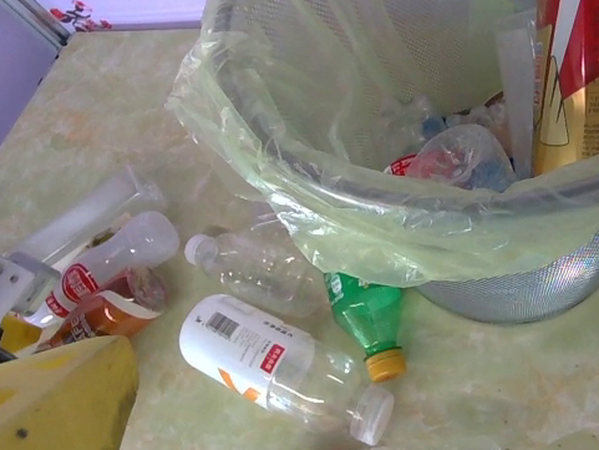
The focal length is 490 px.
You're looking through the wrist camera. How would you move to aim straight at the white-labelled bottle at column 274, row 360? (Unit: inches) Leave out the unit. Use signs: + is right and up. -2.7, -8.9
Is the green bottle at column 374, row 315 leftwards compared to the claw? No
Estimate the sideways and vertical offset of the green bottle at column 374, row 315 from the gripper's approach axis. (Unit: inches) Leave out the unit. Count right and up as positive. 0.4, -7.9
